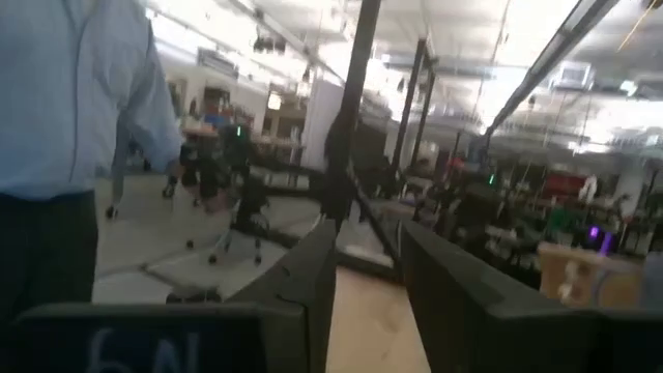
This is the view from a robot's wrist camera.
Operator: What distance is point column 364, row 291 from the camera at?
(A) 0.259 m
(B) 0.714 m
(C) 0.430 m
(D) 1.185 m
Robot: (B)
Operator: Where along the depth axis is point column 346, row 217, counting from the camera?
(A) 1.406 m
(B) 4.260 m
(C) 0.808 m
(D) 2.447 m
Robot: (C)
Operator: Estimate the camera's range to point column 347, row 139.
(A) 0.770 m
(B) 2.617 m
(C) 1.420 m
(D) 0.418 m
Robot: (A)
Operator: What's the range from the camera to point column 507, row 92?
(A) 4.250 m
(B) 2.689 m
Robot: (A)
